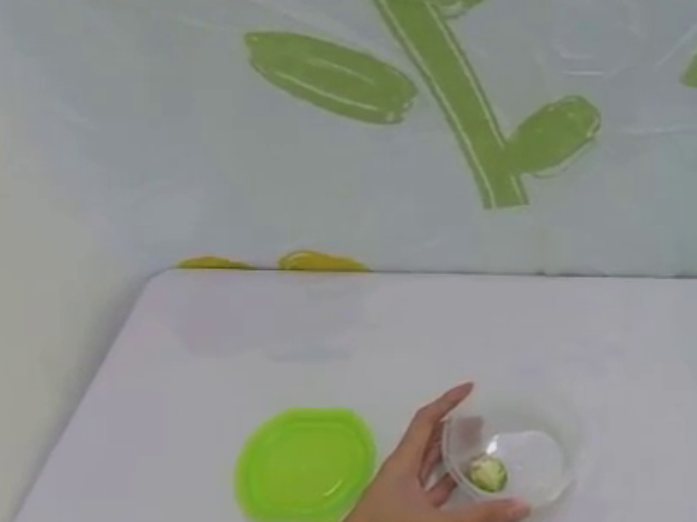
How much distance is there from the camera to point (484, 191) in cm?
65.9

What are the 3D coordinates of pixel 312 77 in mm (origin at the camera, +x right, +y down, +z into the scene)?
(-23, -142, 576)

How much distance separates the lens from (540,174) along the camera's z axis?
2.040 feet

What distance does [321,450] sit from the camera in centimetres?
65.4

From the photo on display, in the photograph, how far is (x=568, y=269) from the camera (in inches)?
28.04

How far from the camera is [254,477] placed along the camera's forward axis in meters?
0.656

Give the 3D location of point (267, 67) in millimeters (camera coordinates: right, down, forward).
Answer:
(-53, -148, 577)

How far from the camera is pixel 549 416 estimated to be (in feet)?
2.039

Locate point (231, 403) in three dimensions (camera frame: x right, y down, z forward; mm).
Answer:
(-90, 128, 700)

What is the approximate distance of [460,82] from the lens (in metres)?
0.573

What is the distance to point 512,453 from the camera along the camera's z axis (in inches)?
24.04

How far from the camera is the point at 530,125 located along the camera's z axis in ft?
1.910
